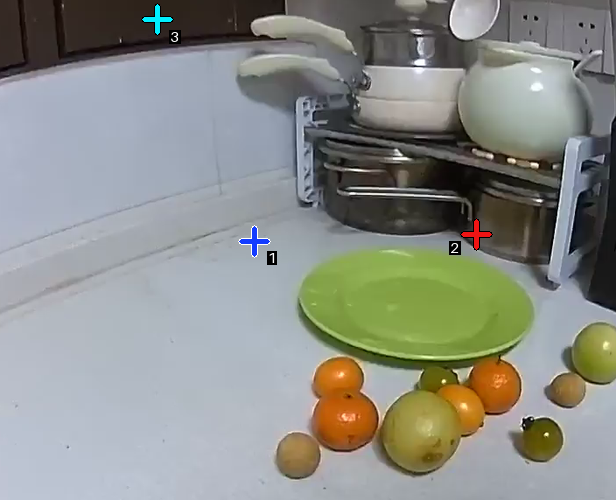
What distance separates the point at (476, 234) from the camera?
Approx. 25.6 inches
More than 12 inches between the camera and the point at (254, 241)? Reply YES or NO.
YES
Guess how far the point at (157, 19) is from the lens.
Approx. 25.8 inches
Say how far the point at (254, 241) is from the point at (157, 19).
Approx. 13.0 inches
